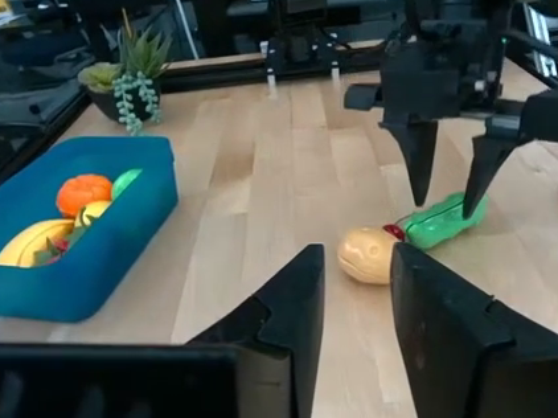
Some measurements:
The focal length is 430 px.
from the fingertips, is the banana at 53,229 under 30 cm away
no

